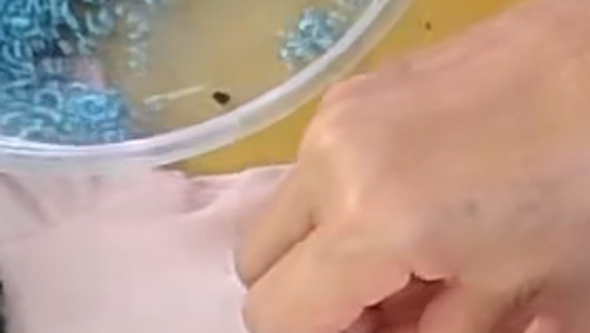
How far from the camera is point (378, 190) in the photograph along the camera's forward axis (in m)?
0.26

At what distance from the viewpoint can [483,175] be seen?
265mm

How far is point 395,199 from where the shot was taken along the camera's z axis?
0.860ft

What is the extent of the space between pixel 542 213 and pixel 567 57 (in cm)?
3.7

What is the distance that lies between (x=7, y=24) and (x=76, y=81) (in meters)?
0.03

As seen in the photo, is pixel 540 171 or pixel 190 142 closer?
pixel 540 171

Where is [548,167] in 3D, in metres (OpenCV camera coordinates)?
(0.059, 0.000, 0.268)

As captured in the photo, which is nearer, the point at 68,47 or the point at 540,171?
the point at 540,171

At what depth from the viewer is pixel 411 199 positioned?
10.34 inches

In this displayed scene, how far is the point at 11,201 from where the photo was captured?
36.3cm

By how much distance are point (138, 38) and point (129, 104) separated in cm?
2.2

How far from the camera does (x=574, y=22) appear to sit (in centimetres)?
27.5

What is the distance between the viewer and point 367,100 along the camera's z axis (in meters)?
0.27

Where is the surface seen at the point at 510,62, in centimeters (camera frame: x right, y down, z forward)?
(5.1, -2.5, 27.3)

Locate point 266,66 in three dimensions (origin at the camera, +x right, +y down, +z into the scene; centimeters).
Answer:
(-0.8, -3.0, 36.3)

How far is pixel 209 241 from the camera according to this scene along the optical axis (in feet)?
1.14

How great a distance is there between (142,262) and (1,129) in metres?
0.06

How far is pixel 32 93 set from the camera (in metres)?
0.36

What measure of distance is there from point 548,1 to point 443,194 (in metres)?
0.06

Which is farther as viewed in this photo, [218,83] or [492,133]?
[218,83]
